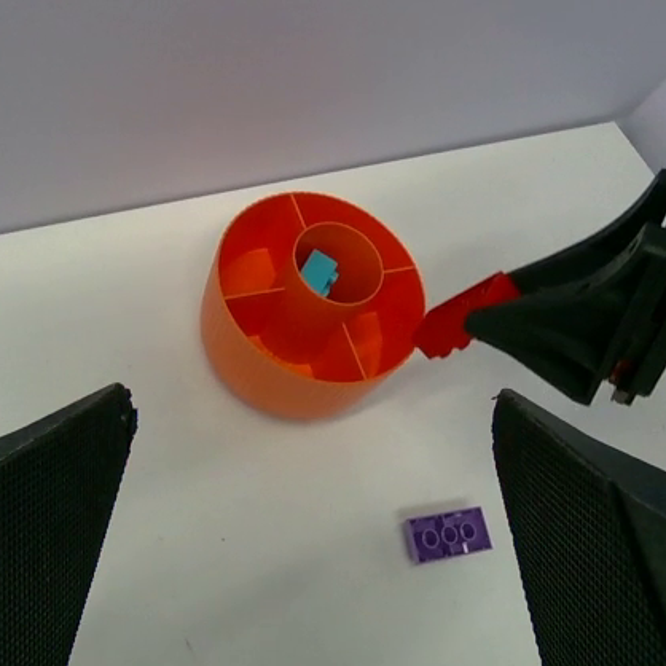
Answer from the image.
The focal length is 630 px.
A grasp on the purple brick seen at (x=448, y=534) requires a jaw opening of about 3.0 cm.
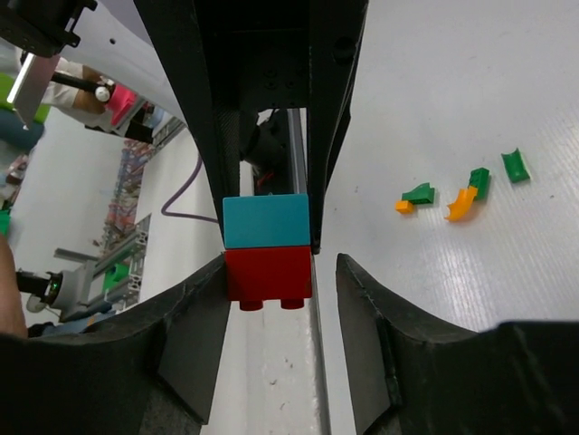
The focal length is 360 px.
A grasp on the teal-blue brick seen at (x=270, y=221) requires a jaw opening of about 1.9 cm.
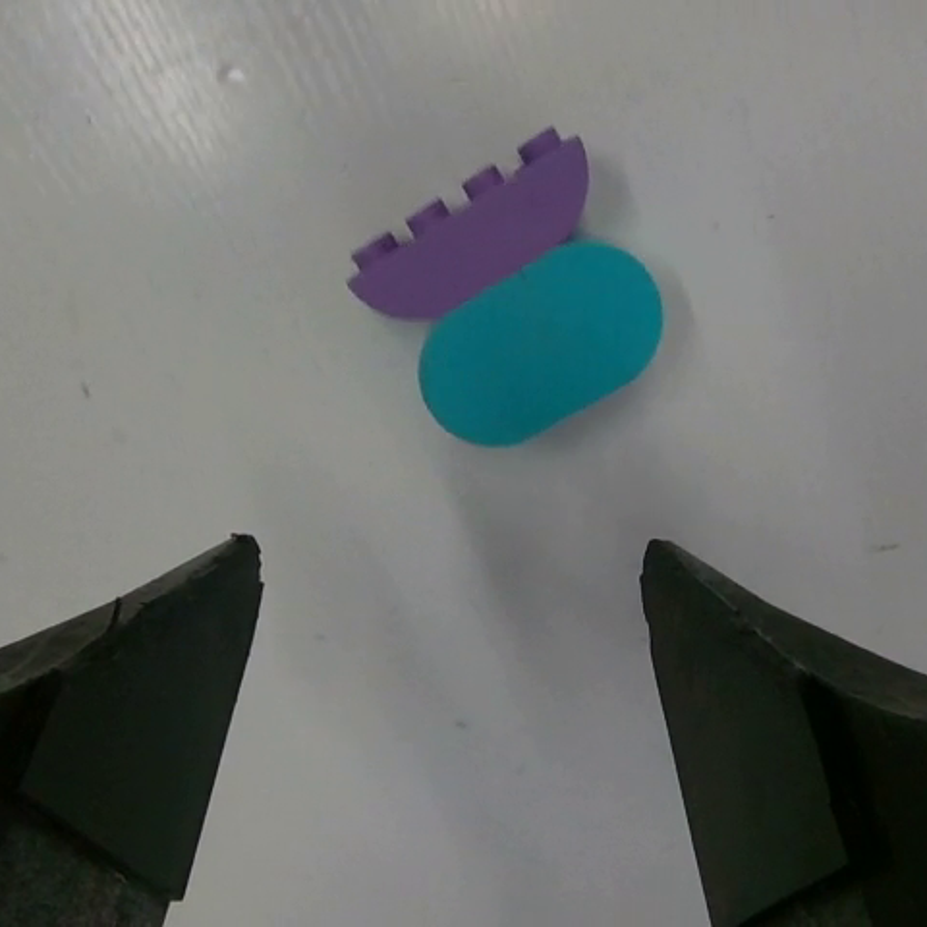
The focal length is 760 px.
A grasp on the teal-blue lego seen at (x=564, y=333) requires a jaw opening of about 3.7 cm.
